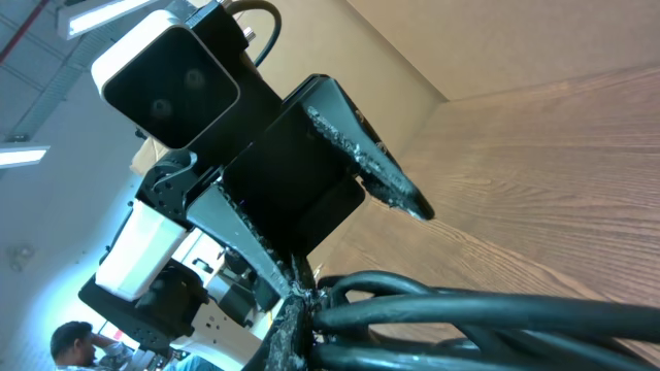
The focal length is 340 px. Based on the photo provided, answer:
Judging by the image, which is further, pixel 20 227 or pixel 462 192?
pixel 20 227

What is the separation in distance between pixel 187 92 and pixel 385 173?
0.088 metres

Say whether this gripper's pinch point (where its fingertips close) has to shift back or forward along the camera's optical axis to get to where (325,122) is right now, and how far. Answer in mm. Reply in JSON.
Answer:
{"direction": "forward", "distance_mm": 52}

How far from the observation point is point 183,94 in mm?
140

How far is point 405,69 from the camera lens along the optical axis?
1.096m

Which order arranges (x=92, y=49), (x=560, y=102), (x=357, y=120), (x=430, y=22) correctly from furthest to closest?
(x=92, y=49) > (x=430, y=22) > (x=560, y=102) > (x=357, y=120)

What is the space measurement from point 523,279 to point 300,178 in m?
0.457

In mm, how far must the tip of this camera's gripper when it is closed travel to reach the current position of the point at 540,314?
52

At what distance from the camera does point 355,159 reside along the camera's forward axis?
132 mm

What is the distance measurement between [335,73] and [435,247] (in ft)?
2.081

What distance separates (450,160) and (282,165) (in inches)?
30.22

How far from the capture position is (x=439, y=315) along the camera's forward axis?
7.5cm

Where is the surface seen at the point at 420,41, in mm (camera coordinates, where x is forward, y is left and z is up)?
(900, -250, 383)

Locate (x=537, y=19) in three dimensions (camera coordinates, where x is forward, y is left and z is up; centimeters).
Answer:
(59.6, -37.8, 29.6)

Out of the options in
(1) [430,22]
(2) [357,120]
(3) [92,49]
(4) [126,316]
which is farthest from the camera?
(3) [92,49]

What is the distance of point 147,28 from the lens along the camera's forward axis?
129mm

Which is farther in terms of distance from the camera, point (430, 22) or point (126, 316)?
point (430, 22)

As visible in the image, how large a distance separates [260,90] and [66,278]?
4.166 meters

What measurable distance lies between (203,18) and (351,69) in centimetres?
99.0

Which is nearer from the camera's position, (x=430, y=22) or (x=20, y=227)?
(x=430, y=22)

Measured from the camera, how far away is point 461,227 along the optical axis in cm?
67.1

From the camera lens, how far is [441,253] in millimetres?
672

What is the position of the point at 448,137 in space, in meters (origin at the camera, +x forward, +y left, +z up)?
(0.943, -0.339, 0.130)

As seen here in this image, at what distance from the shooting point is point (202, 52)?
0.134 metres

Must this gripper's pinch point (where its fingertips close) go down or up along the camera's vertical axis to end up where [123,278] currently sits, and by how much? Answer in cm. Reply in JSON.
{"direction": "down", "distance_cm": 7.3}

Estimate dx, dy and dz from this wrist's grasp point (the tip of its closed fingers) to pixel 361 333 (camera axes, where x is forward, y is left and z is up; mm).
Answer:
(-26, -7, 4)

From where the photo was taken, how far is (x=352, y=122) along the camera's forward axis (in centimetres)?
13.8
